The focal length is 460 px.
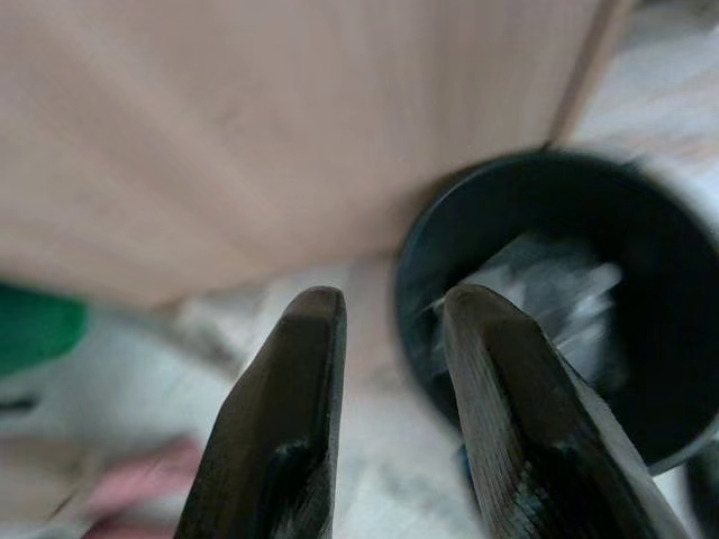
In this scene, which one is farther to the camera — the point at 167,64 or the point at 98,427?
the point at 98,427

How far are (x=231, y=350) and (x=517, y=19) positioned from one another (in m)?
0.646

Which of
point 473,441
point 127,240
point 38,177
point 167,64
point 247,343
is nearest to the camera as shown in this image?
point 473,441

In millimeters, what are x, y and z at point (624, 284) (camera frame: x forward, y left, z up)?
(492, -284, -15)

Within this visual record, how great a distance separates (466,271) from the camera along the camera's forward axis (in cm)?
56.0

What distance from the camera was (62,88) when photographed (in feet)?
0.813

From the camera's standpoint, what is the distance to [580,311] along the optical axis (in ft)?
1.561

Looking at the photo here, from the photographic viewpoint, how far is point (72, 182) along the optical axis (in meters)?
0.332

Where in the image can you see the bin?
(664, 282)

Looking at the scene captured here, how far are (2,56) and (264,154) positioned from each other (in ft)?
0.525

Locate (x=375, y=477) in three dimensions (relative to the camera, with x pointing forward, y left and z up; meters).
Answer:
(0.637, -0.018, -0.291)

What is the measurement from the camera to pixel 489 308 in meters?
0.082

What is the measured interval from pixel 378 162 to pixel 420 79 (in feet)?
0.324

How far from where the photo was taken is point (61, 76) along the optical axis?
24.1cm

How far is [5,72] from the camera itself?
0.232 metres

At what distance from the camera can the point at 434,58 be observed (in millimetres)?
281

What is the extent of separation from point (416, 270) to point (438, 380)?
10.5 centimetres

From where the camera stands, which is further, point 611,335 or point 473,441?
point 611,335
